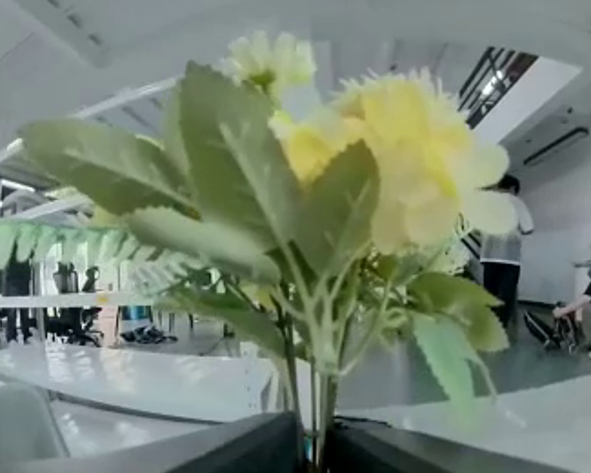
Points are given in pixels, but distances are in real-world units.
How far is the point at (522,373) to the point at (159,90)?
2690 mm

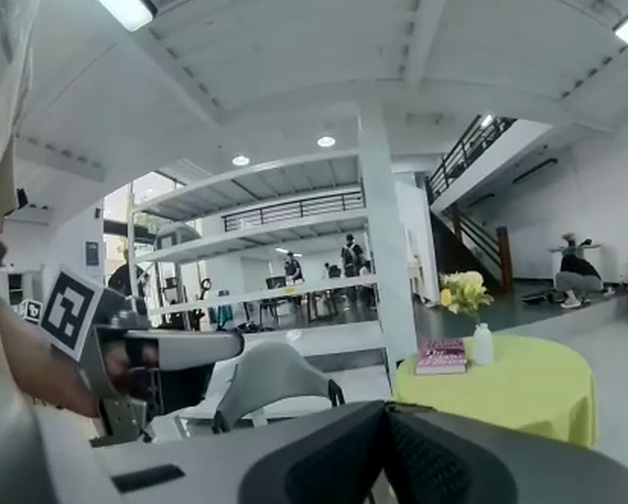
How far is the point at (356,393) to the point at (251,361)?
961 mm

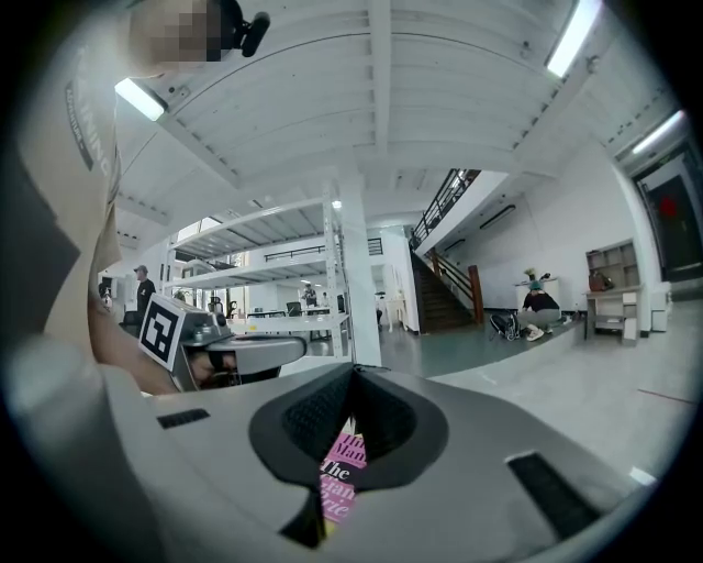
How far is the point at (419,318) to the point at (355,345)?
2276 mm

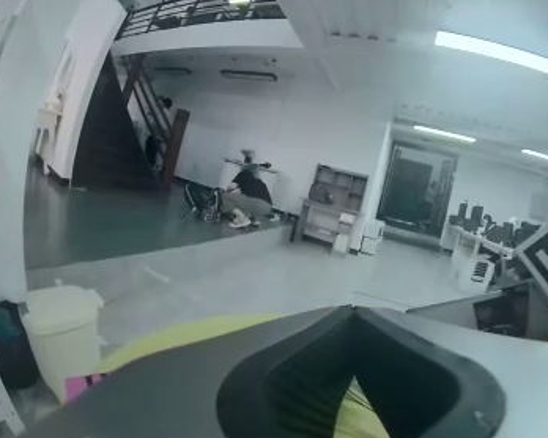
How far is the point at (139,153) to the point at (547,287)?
4519 mm

